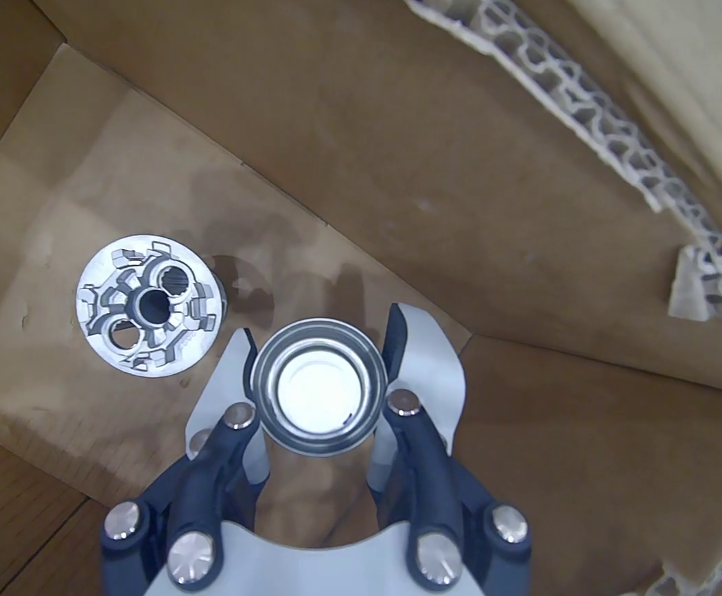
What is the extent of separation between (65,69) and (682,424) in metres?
0.307

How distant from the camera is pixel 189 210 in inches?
7.01

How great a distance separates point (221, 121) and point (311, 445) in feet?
0.462

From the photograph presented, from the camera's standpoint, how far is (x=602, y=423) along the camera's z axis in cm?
11.6

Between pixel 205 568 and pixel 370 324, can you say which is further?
pixel 370 324

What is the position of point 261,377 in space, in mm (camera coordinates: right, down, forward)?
(-29, 24, 94)

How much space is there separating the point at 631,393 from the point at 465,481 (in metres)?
0.080

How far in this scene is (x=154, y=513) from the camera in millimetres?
67

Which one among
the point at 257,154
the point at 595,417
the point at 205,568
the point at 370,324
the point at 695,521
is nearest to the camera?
the point at 205,568

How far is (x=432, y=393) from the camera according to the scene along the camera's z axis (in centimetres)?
9.2

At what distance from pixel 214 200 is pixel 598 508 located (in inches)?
8.29

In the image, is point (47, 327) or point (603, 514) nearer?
point (603, 514)

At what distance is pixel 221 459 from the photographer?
73mm

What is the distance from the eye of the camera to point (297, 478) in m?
0.197

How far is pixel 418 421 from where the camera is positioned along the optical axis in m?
0.082

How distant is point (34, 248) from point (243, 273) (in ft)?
0.374

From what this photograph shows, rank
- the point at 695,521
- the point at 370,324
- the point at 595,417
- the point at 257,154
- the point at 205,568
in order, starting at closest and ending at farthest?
the point at 205,568 → the point at 695,521 → the point at 595,417 → the point at 257,154 → the point at 370,324

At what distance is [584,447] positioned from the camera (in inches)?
4.57

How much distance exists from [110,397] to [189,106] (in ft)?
0.531

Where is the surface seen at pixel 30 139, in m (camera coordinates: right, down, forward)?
(-0.177, -0.086, 0.160)

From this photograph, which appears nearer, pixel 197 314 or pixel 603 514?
pixel 603 514

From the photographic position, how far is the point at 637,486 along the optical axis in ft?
0.312

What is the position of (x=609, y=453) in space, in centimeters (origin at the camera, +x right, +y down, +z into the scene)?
(8.2, 5.1, 10.8)
